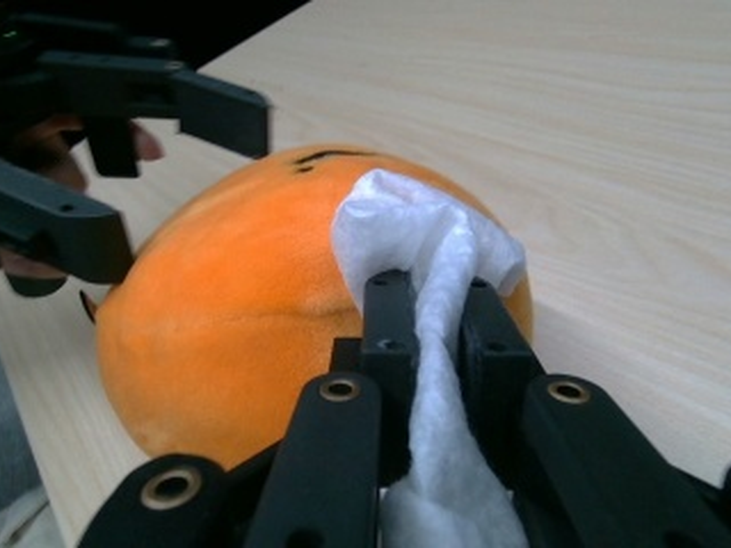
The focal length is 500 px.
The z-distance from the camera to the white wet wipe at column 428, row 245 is 10.4 cm.
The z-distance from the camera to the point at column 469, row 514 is 6.5 cm.
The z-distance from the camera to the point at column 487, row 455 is 7.9 cm.
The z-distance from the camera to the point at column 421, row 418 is 7.2 cm.
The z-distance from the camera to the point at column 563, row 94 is 30.6 cm.
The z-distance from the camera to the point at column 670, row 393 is 16.4 cm.
